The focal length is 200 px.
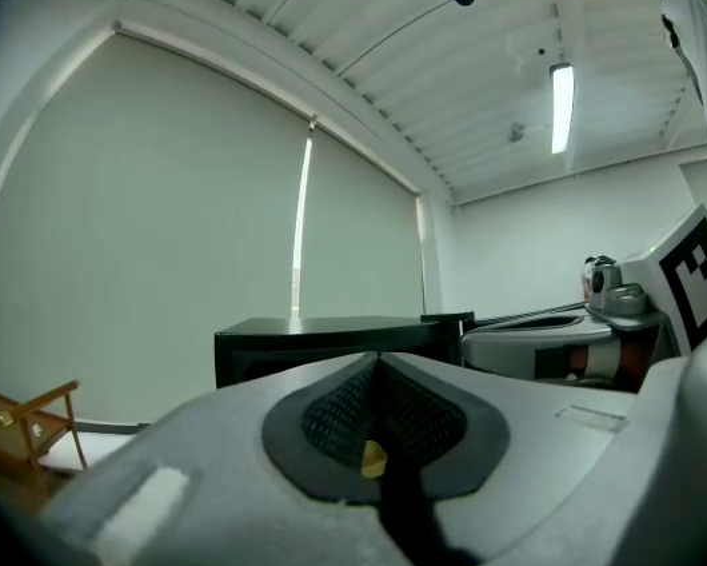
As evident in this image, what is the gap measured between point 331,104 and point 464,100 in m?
1.30

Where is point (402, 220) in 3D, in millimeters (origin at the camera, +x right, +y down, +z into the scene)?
(574, -734, 2258)

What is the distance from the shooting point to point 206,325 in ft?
2.92

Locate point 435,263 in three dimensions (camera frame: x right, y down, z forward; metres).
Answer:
(1.047, -0.236, 2.433)

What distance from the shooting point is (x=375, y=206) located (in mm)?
1916

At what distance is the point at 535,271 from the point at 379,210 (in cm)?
243.1

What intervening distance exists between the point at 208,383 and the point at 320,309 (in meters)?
0.79

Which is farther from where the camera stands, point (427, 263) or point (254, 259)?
point (427, 263)

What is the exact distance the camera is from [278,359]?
234mm

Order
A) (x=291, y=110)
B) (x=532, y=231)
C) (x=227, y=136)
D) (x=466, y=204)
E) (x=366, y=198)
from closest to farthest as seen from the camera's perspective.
(x=227, y=136)
(x=291, y=110)
(x=366, y=198)
(x=532, y=231)
(x=466, y=204)

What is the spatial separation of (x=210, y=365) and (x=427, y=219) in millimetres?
2700

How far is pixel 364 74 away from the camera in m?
1.18

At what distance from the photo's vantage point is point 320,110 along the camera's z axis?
51.13 inches

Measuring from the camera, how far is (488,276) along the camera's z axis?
106.70 inches

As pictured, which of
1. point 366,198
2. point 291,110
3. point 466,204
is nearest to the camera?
point 291,110

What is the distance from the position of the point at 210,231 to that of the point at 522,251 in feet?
11.61

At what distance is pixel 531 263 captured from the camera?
89.42 inches

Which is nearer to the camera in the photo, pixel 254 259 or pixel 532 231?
pixel 254 259

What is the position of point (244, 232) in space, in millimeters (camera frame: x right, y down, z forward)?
(-615, -268, 1047)

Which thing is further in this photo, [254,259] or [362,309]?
[362,309]

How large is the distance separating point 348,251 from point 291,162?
80.5 cm

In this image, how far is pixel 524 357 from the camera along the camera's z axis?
0.303 feet

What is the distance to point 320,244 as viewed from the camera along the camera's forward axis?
1.42 meters
